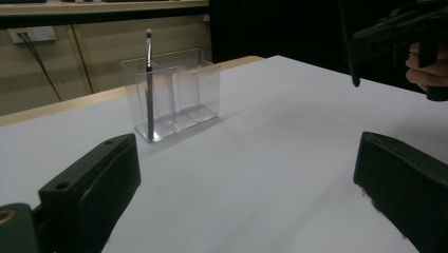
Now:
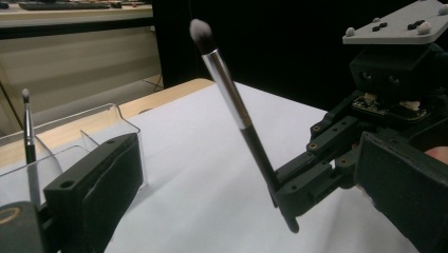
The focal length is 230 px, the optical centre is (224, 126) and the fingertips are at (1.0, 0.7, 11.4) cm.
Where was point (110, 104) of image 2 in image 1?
[198, 49]
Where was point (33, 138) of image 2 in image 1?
[151, 61]
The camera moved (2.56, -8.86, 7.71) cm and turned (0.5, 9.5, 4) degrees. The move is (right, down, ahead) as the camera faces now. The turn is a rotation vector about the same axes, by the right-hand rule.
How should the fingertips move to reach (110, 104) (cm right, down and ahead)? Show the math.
Match in image 1: (198, 49)
Lens distortion: small
Corrected for the turn = (198, 49) rotated by (-0.5, -9.5, -4) degrees = (153, 52)
Parallax in y = 52 − 104 = -52 px
Pixels from centre = 52 − 126 = -74 px
Depth = (focal length × move down − pixels from centre × move ahead) ÷ parallax = (230 × (-8.86) − (-74) × 7.71) ÷ (-52) = (-2037.8 − (-570.54)) ÷ (-52) = -1467.26 ÷ (-52) = 28.2 cm
Right of the camera = (x − centre x) × depth ÷ focal length = (110 − 224) × 28.2 ÷ 230 = -14.0 cm
Down from the camera = (y − centre y) × depth ÷ focal length = (104 − 126) × 28.2 ÷ 230 = -2.7 cm
Offset = (right, down, depth) − fingertips = (-14.0, -2.7, 28.2) − (1.0, 0.7, 11.4) = (-15.0, -3.4, 16.8) cm
Between the fingers? no
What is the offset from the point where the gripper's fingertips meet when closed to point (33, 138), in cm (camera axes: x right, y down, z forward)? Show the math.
Match in image 1: (151, 61)
Lens distortion: small
Corrected for the turn = (151, 61) rotated by (-0.5, -9.5, -4) degrees = (102, 66)
Parallax in y = 66 − 138 = -72 px
Pixels from centre = 66 − 126 = -60 px
Depth = (focal length × move down − pixels from centre × move ahead) ÷ parallax = (230 × (-8.86) − (-60) × 7.71) ÷ (-72) = (-2037.8 − (-462.6)) ÷ (-72) = -1575.2 ÷ (-72) = 21.9 cm
Right of the camera ≈ -18.4 cm
Down from the camera ≈ 1.2 cm
Offset = (right, down, depth) − fingertips = (-18.4, 1.2, 21.9) − (1.0, 0.7, 11.4) = (-19.4, 0.5, 10.5) cm
Between the fingers? no
